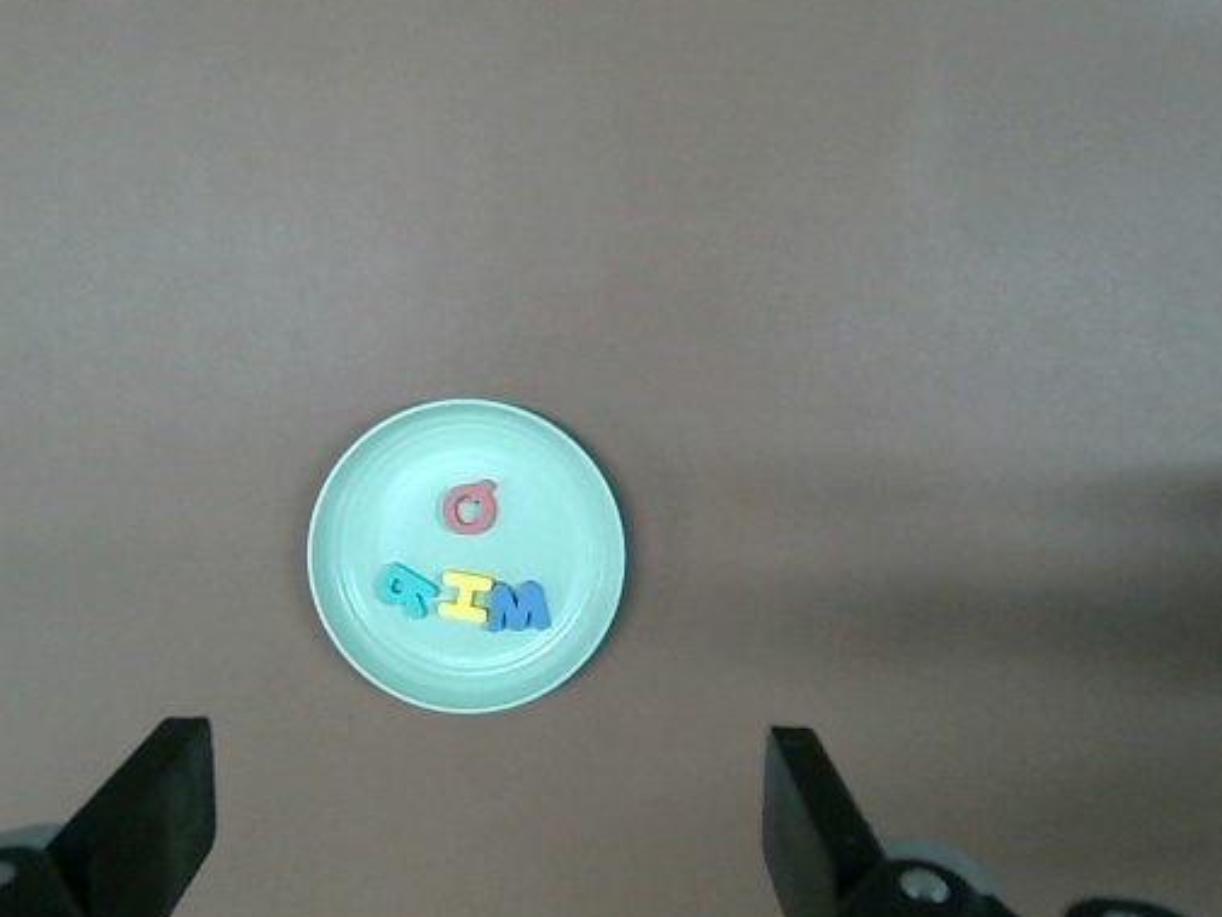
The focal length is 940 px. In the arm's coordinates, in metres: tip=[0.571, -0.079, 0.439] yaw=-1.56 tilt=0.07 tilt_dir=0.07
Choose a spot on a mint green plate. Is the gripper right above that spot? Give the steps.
Mint green plate: at (555, 535)
Spot straight below the gripper: (538, 501)
Gap right in the picture ~ 0.010 m
Gap up in the picture ~ -0.022 m
Picture right, in the arm's axes = (cos(yaw), sin(yaw)) = (cos(-1.56), sin(-1.56)) = (0.011, -1.000)
Picture up, in the arm's axes = (-sin(yaw), cos(yaw)) = (1.000, 0.011)
Move = gap right * picture right + gap up * picture up = 0.010 * (0.011, -1.000) + (-0.022) * (1.000, 0.011) = (-0.022, -0.010) m
Goal = tip + move = (0.571, -0.079) + (-0.022, -0.010) = (0.549, -0.089) m
Distance to move = sqrt((-0.022)**2 + (-0.010)**2) = 0.024 m
Lined up (within 0.02 m)? 0.024 >= 0.02, so no
